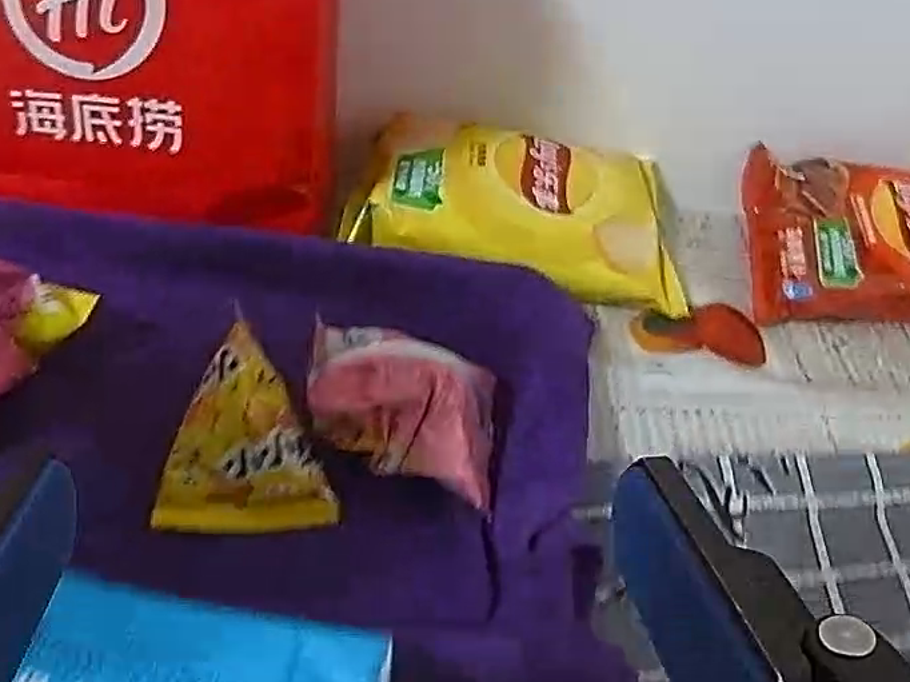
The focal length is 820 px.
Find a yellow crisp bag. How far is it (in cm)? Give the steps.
Position in the image: (517, 207)
Opposite edges: (366, 165), (671, 244)
Size in pixels = √((671 − 366)² + (244 − 165)²) = 315 px
True size ≈ 17.6 cm
Distance from the camera = focal length × true size / size in pixels = 820 × 17.6 / 315 = 45.8 cm
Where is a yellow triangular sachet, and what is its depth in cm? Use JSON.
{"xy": [243, 441], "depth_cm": 30.5}
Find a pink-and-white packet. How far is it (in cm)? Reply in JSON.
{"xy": [410, 407], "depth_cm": 31.1}
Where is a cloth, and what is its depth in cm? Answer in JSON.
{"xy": [196, 300], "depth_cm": 41.1}
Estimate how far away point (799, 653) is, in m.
0.066
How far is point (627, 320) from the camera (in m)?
0.427
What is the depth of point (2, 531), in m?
0.086
